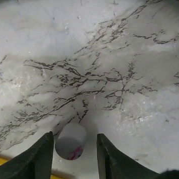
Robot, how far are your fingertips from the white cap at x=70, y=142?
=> around 0.5 in
